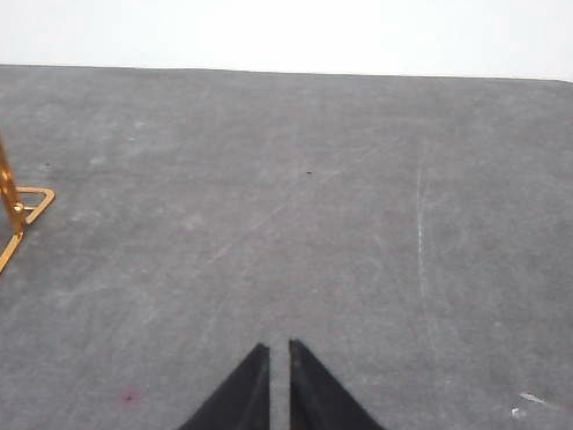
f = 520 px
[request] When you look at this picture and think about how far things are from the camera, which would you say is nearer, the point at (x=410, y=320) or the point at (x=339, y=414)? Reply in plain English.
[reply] From the camera's viewpoint, the closer of the point at (x=410, y=320) and the point at (x=339, y=414) is the point at (x=339, y=414).
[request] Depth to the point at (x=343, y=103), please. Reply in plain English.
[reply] Relative to the camera, the point at (x=343, y=103) sits at a depth of 60.0 cm.
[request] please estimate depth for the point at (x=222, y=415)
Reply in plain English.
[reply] The camera is separated from the point at (x=222, y=415) by 8.8 cm.
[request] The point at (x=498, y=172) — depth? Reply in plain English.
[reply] The depth of the point at (x=498, y=172) is 46.2 cm.
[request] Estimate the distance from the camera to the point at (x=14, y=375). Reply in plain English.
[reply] Seen from the camera, the point at (x=14, y=375) lies at a depth of 25.4 cm.
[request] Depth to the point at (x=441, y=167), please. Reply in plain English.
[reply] The distance from the camera to the point at (x=441, y=167) comes out to 46.8 cm.
